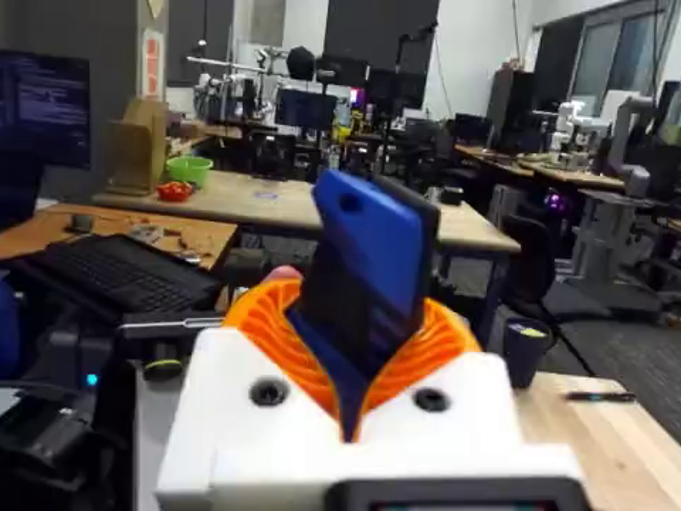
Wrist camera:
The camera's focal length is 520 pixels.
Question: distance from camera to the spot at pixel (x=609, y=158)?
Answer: 377.0 centimetres.

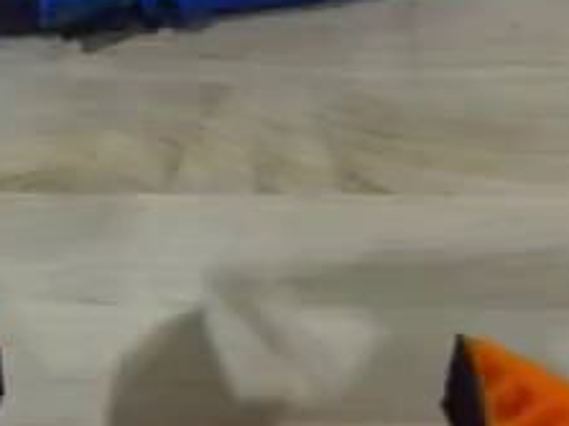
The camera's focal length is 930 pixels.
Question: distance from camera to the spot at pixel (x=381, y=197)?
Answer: 38.2 centimetres.

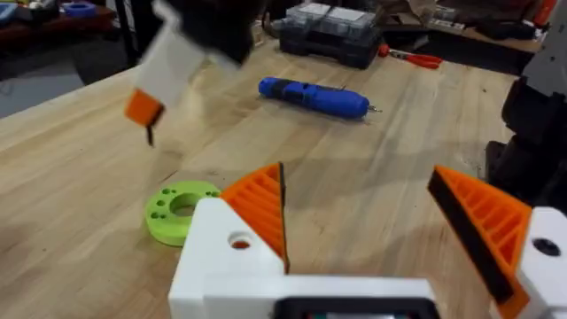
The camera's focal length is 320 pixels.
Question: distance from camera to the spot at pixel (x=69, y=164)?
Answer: 43.9 centimetres.

